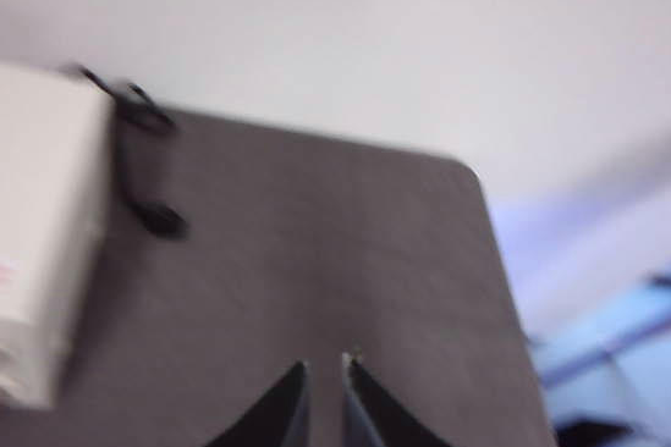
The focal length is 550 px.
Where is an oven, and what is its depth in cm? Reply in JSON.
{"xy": [6, 221], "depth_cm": 33.5}
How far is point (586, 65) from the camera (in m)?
0.712
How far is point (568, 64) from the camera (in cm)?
70.7
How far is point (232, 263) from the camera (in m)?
0.618
